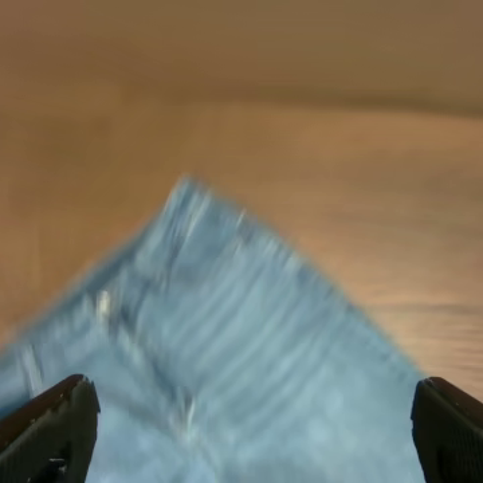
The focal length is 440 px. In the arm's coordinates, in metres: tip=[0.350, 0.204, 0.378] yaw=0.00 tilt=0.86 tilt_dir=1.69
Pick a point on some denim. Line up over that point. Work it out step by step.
Denim: pixel (252, 380)
Spot straight below the gripper: (305, 429)
Gap right in the image ~ -0.054 m
Gap up in the image ~ 0.049 m
Image right, in the arm's axes = (cos(yaw), sin(yaw)) = (cos(0.00), sin(0.00)) = (1.000, 0.000)
Image up, in the arm's axes = (-sin(yaw), cos(yaw)) = (0.000, 1.000)
Move = gap right * image right + gap up * image up = -0.054 * (1.000, 0.000) + 0.049 * (0.000, 1.000) = (-0.054, 0.049) m
New position = tip + move = (0.350, 0.204) + (-0.054, 0.049) = (0.296, 0.253) m
Length of the move = sqrt((-0.054)**2 + 0.049**2) = 0.073 m
Already lined up (within 0.02 m)? 0.073 >= 0.02, so no
